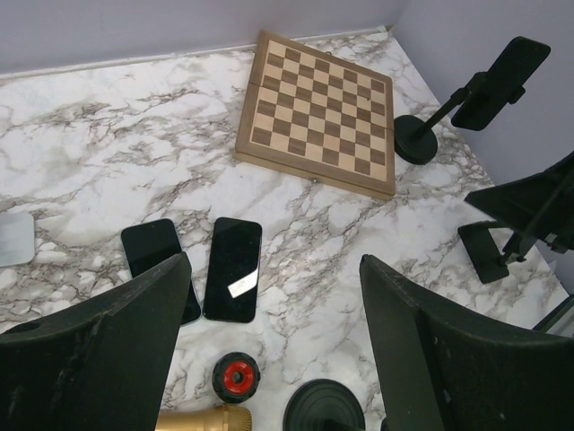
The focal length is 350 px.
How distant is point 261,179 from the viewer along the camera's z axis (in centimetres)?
57.2

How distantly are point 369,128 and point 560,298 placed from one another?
0.506 metres

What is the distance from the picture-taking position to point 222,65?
25.09 inches

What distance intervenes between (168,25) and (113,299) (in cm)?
59.7

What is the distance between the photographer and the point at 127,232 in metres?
0.464

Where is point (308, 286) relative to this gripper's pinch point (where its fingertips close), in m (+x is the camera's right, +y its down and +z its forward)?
(0.036, 0.082, 0.378)

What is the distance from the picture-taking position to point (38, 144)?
47.9cm

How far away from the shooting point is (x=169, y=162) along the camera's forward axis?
1.742 ft

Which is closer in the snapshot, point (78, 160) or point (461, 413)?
point (461, 413)

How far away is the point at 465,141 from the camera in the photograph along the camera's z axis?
30.64 inches

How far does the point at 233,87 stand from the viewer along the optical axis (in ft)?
2.052

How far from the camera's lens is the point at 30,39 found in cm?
48.1

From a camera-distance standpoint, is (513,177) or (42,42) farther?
(513,177)

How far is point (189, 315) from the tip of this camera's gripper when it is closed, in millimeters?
341

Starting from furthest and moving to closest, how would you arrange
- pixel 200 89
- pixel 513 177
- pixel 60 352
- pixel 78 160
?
pixel 513 177
pixel 200 89
pixel 78 160
pixel 60 352

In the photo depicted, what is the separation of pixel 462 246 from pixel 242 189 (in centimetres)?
42.3

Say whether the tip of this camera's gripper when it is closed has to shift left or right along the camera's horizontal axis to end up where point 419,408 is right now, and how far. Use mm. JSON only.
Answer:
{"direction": "right", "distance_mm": 37}

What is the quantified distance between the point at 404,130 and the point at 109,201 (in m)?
0.546

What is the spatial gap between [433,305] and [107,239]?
0.464m

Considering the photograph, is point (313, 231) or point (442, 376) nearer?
point (442, 376)

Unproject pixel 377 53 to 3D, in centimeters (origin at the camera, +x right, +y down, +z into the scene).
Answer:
(20.0, -37.9, 79.7)

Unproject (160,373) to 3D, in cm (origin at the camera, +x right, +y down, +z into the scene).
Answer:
(-4.3, 5.1, 11.6)

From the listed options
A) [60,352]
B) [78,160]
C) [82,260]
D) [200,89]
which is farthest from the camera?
[200,89]

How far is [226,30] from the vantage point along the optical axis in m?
0.634

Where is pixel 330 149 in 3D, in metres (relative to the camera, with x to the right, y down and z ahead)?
(0.071, -0.122, 0.611)

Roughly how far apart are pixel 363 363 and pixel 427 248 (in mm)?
241

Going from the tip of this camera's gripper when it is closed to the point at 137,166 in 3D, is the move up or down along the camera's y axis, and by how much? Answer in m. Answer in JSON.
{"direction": "up", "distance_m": 0.097}
